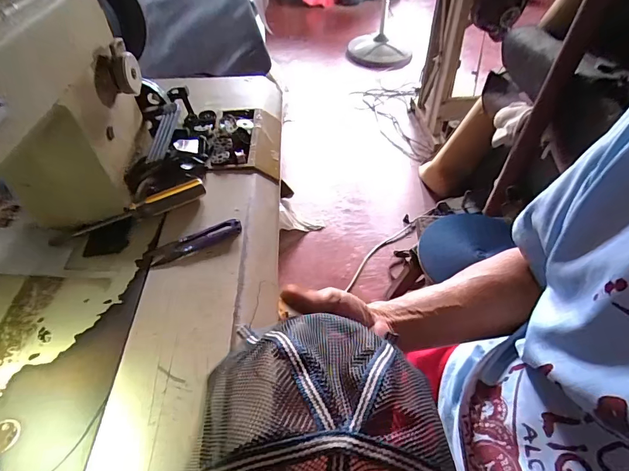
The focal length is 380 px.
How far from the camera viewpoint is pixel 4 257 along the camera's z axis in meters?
0.400

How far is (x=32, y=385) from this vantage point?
0.307m

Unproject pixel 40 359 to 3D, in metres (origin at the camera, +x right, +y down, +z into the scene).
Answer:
(-0.234, 0.106, 0.321)

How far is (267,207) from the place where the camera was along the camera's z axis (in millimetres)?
469

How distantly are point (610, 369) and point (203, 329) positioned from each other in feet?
0.993

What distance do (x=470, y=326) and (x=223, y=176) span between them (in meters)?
0.336

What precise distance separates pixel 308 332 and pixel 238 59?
1355 mm

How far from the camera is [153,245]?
41.1cm

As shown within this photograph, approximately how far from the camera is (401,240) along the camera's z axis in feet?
4.729

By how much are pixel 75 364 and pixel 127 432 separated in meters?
0.082

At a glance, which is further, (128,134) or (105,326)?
(128,134)

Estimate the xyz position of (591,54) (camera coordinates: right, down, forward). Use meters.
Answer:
(0.529, -0.346, 0.740)

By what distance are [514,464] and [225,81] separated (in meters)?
0.643

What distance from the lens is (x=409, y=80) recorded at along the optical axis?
238.6 centimetres

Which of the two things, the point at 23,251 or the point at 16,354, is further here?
the point at 23,251

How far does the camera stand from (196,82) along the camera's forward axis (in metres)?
0.638

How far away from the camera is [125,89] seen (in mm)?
401

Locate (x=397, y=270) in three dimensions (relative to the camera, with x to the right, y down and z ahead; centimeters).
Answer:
(28.8, 12.1, 133.5)

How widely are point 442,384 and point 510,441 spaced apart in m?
0.146

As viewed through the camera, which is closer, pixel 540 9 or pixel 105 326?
pixel 105 326

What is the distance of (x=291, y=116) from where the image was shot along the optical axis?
78.54 inches

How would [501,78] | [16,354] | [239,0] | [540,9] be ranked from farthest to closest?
[540,9], [239,0], [501,78], [16,354]

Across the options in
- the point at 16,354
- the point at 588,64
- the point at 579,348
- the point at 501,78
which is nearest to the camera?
the point at 579,348
